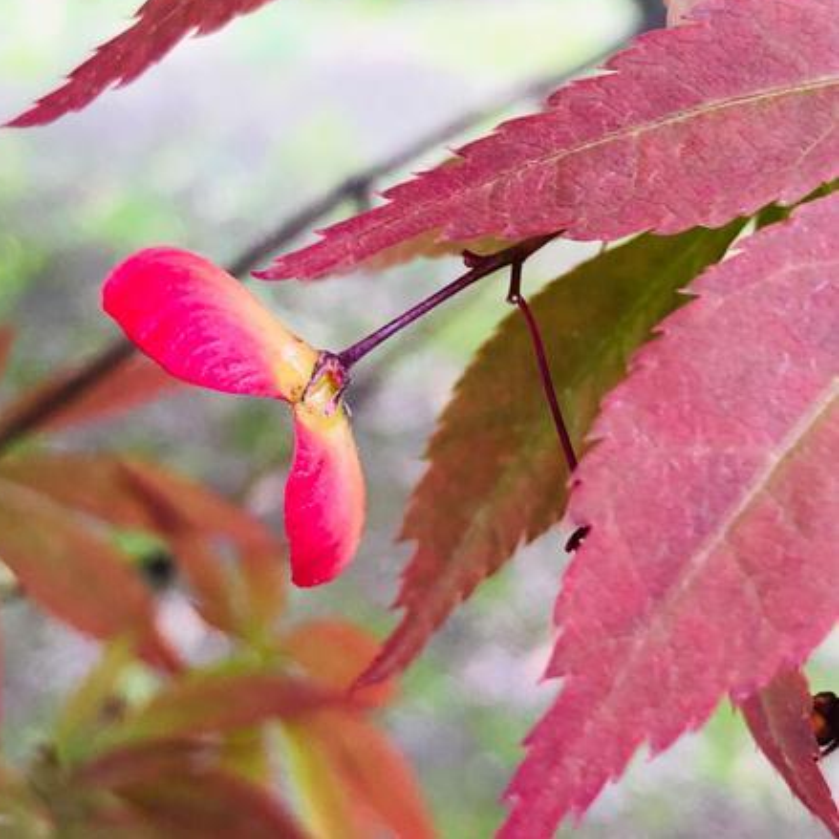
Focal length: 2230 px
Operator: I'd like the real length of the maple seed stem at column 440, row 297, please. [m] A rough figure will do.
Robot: 0.02 meters
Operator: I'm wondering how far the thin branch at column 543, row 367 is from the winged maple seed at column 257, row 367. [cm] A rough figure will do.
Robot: 3 centimeters
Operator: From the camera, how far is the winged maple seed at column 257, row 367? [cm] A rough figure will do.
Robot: 15 centimeters
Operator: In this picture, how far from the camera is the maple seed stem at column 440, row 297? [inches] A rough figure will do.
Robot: 6 inches
